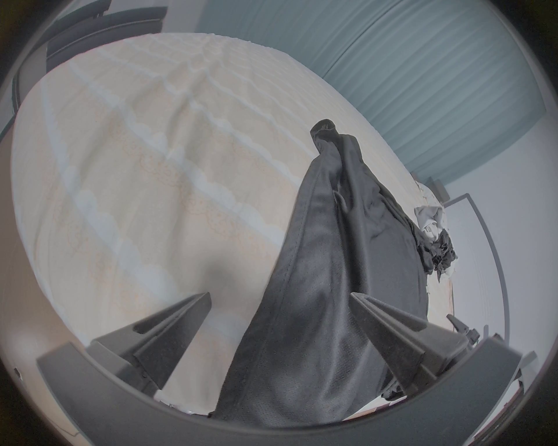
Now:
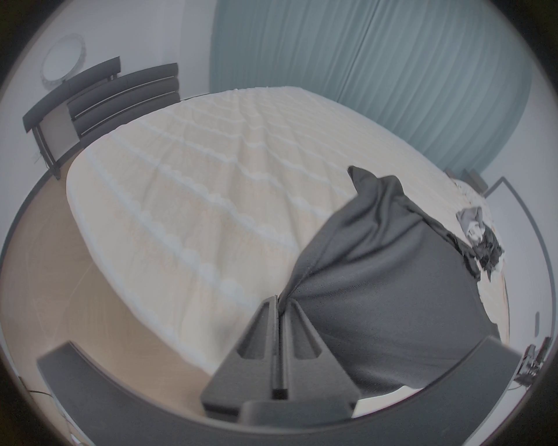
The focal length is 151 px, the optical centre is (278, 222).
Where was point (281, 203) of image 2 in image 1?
[196, 118]
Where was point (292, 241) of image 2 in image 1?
[188, 157]
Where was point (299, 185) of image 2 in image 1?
[230, 110]
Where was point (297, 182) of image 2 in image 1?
[229, 107]
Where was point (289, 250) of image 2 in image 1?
[180, 166]
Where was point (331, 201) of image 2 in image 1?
[266, 133]
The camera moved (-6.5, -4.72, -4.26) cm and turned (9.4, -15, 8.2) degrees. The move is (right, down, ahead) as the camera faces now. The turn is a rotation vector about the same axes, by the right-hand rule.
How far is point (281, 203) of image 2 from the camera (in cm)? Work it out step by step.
Same point in image 1: (196, 118)
Lens distortion: too large to triangulate
Depth ≈ 20.2 cm
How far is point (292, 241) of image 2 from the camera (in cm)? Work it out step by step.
Same point in image 1: (188, 157)
Lens distortion: too large to triangulate
Depth ≈ 17.4 cm
